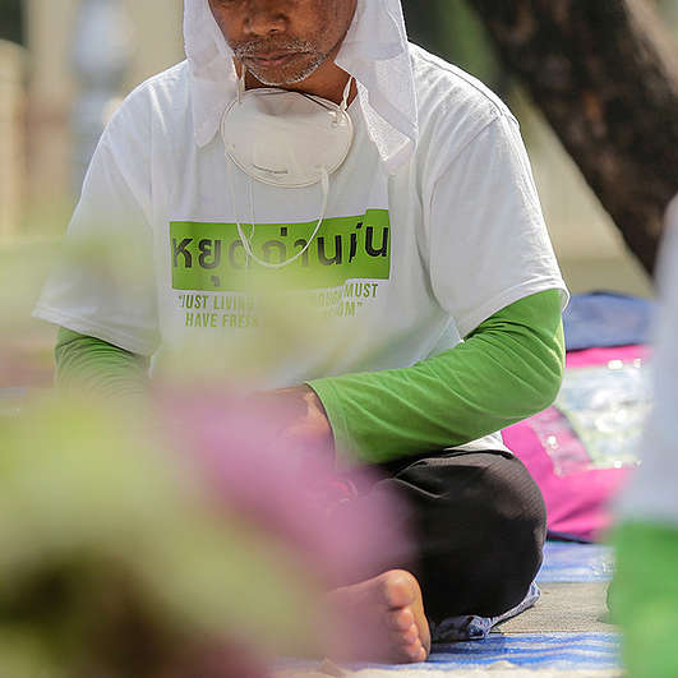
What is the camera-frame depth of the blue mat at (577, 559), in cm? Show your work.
Edges: (543, 561), (608, 561)
Real span across the view ≈ 15.1 cm
Span in the image = 608 - 543 = 65 px
Focal length ≈ 3500 px
Distance from the camera = focal length × real span / span in the image = 3500 × 15.1 / 65 = 813.1 cm
